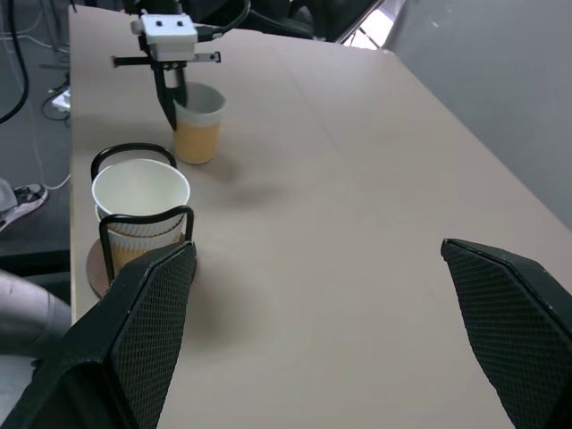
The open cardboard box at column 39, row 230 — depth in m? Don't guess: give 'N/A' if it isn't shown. N/A
